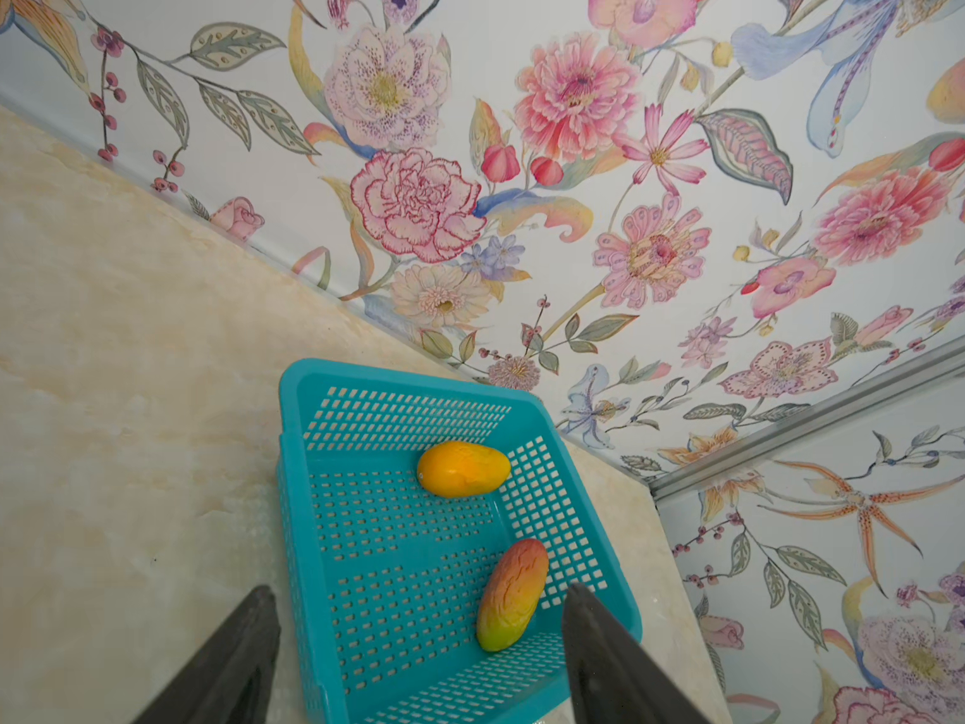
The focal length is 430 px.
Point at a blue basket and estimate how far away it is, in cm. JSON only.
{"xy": [392, 552], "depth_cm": 40.7}
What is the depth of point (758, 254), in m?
0.541
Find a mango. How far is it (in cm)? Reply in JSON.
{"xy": [518, 578], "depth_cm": 42.3}
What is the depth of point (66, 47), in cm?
40.0
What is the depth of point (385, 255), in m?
0.546
